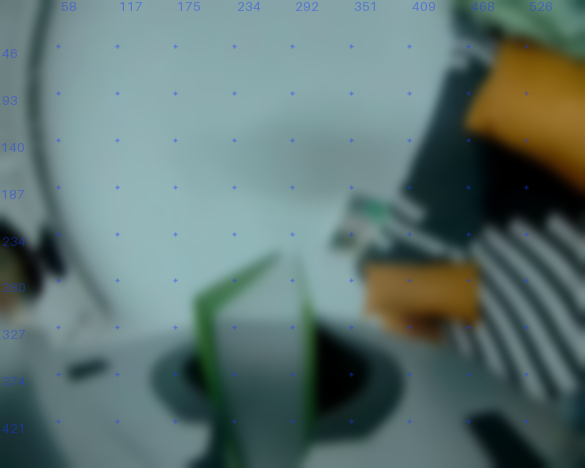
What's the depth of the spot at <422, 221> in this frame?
463 millimetres from the camera.
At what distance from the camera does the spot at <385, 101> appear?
The camera is 366 millimetres from the spot at <385, 101>.
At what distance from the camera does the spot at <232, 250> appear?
I'd estimate 674 millimetres.
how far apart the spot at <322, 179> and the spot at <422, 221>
336 millimetres
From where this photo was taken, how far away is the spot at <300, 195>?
Maybe 529 millimetres.
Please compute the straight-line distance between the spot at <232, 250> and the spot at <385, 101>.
726 millimetres or so.
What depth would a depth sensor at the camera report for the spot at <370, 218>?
Depth: 540 millimetres.
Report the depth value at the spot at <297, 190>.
Roughly 522 millimetres.
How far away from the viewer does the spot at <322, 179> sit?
The spot at <322, 179> sits about 498 millimetres away.
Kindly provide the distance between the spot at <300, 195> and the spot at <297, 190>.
The distance is about 18 millimetres.
